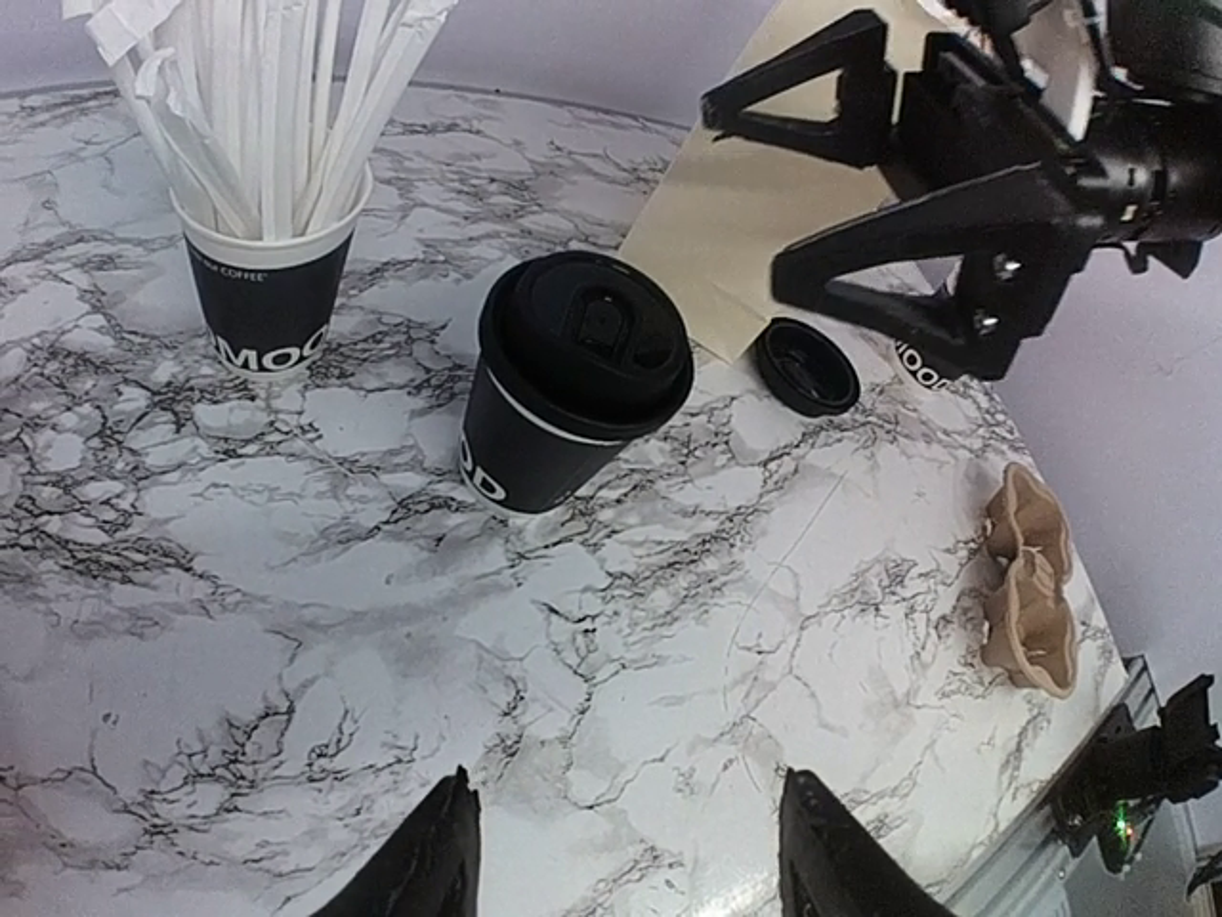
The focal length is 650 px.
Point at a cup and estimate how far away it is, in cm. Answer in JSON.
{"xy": [587, 363], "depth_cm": 22.4}
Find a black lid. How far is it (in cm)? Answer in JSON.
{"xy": [808, 371], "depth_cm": 47.4}
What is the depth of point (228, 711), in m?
0.22
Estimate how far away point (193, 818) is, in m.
0.19
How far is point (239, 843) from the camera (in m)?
0.20
